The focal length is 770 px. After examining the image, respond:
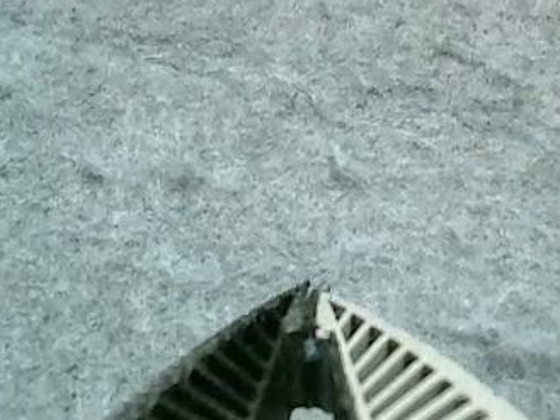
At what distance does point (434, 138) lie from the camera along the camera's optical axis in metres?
0.193

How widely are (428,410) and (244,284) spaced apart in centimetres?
8.9

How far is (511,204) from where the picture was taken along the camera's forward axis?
18.1 cm

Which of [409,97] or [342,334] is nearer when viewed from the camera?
[342,334]

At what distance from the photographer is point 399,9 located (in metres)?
0.212

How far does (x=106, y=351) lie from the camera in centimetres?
18.2

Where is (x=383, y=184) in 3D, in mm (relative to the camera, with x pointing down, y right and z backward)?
(-6, 26, -189)

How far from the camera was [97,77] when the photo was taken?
21.6 cm

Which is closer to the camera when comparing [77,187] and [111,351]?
[111,351]

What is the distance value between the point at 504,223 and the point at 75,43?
129mm

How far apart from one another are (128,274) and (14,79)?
0.070 metres

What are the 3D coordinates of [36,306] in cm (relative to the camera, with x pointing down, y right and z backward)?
(2.3, -5.7, -18.9)

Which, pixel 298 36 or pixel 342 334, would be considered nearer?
pixel 342 334

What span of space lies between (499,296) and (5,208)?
0.124 m

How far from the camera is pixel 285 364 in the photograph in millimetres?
118

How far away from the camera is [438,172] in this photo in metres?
0.188

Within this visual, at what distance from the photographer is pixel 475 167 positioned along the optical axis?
0.187 metres

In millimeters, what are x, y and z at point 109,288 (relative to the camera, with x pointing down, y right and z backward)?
(19, -40, -188)

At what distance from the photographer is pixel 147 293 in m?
0.186

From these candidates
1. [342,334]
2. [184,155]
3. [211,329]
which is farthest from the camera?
[184,155]

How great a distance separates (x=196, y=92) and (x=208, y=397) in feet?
0.392

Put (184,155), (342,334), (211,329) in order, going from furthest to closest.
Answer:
(184,155), (211,329), (342,334)

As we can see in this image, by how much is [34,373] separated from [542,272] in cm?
11.8
